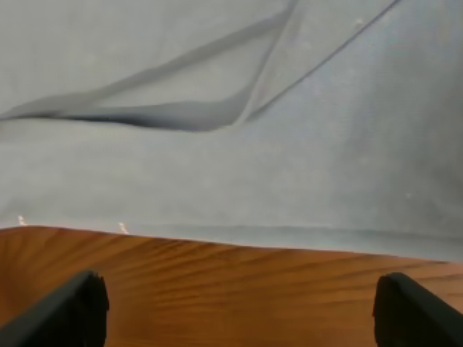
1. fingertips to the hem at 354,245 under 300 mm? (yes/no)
Yes
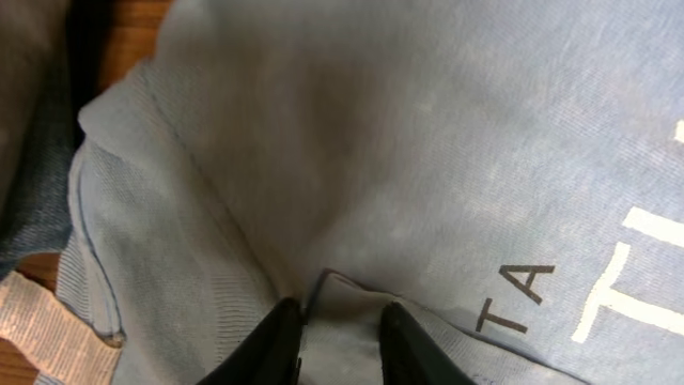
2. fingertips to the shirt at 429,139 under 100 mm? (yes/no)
Yes
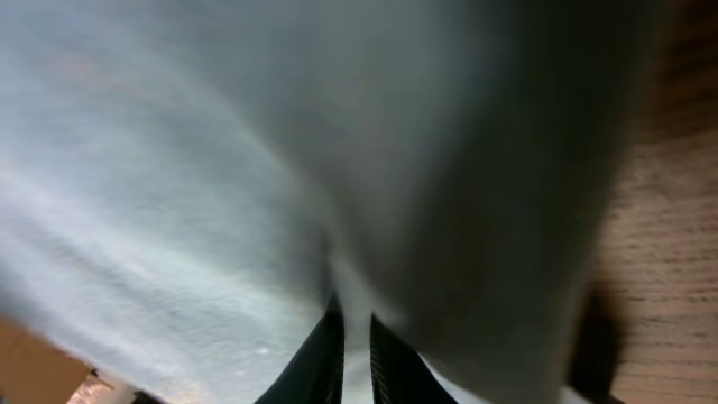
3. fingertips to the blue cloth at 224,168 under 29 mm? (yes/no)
No
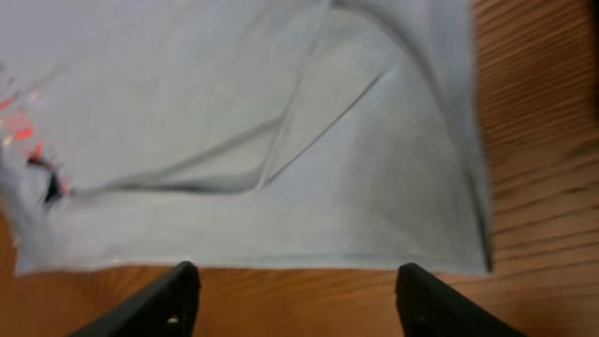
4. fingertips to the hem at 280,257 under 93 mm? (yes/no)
No
